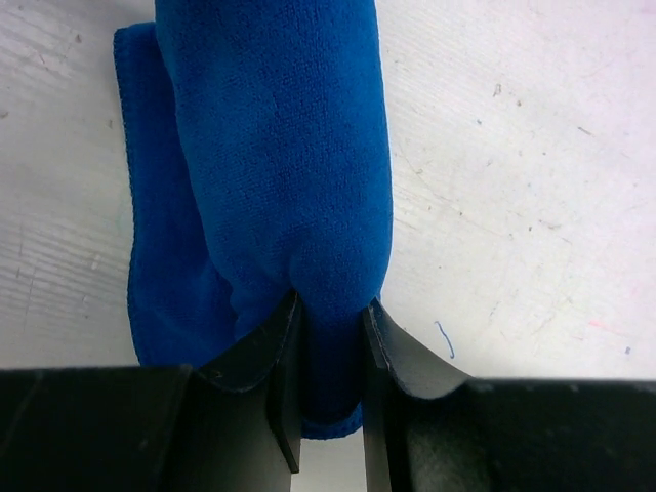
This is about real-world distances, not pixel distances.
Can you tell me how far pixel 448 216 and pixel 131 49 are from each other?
15.9 cm

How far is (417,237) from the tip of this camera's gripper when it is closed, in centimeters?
7.5

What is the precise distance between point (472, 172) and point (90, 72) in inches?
7.04

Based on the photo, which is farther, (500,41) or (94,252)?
(500,41)

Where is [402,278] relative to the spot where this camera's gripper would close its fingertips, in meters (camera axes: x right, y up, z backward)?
(0.035, 0.005, -0.055)

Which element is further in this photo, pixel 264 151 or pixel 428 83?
pixel 428 83

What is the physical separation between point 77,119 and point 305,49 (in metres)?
0.100

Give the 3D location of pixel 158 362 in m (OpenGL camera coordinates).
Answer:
(-0.073, -0.045, -0.164)

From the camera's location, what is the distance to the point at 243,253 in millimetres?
135

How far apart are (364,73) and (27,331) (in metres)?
0.162

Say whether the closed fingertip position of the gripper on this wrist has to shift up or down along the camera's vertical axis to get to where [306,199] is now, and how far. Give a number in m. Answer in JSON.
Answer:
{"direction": "up", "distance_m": 0.034}

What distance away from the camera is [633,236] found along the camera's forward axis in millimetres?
249

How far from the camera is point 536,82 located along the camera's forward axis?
218 millimetres

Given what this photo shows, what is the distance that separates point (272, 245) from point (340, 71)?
0.059m

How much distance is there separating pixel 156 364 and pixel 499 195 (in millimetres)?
187

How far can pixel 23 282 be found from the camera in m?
0.156

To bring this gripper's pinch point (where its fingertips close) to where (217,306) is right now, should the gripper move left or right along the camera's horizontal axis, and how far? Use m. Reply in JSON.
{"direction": "left", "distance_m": 0.046}

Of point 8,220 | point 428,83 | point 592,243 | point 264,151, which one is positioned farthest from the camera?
point 592,243

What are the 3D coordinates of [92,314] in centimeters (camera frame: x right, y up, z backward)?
(-10.0, -2.5, -16.5)

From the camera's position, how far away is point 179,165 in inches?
6.28

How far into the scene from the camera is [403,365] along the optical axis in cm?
8.1

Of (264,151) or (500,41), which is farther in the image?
(500,41)

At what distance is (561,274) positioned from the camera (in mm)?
235

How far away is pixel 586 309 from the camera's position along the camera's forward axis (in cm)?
24.3

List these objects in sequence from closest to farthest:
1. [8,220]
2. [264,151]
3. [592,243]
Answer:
[264,151] → [8,220] → [592,243]

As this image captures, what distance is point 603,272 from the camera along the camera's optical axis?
0.245 metres

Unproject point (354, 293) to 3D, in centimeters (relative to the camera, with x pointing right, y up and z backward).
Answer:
(0.6, -1.3, -12.8)
